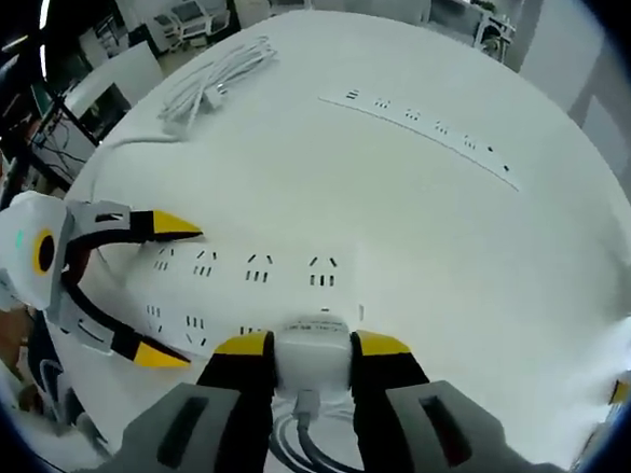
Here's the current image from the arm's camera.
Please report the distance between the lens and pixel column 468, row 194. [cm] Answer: 19.5 centimetres or so.
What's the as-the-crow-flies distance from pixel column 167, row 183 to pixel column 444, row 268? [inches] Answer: It comes to 12.0 inches.
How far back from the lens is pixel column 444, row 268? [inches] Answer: Pixel column 444, row 268 sits about 6.7 inches away.
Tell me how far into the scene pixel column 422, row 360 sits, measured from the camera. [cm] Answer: Looks like 14.6 centimetres.
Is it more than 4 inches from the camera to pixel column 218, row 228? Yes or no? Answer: Yes.
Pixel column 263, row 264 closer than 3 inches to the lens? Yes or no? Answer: No.
